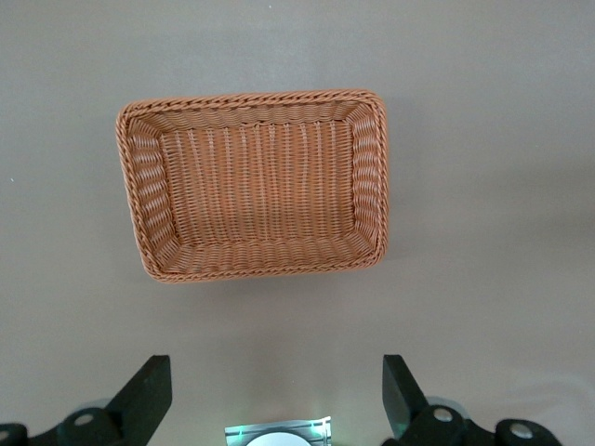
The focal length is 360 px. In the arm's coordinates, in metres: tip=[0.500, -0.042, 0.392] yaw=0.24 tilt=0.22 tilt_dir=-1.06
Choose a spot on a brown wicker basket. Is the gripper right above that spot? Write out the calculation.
Brown wicker basket: pixel (130, 186)
Going straight down, the gripper lands at: (277, 192)
Error right in the image: about -0.187 m
Error up in the image: about 0.026 m
Image right, in the arm's axes = (cos(yaw), sin(yaw)) = (cos(0.24), sin(0.24)) = (0.971, 0.238)
Image up, in the arm's axes = (-sin(yaw), cos(yaw)) = (-0.238, 0.971)
Move = error right * image right + error up * image up = -0.187 * (0.971, 0.238) + 0.026 * (-0.238, 0.971) = (-0.188, -0.019) m
Goal = tip + move = (0.500, -0.042) + (-0.188, -0.019) = (0.312, -0.061) m
Length of the move = sqrt((-0.188)^2 + (-0.019)^2) = 0.189 m
Lined up (within 0.02 m)? 0.189 >= 0.02, so no
